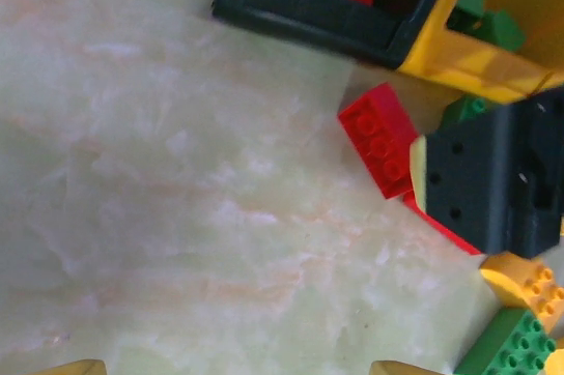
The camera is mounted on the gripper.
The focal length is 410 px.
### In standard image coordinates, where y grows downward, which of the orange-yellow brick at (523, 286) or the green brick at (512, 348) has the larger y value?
the green brick

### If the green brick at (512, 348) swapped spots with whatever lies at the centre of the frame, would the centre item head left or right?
right

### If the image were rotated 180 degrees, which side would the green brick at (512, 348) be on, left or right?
left

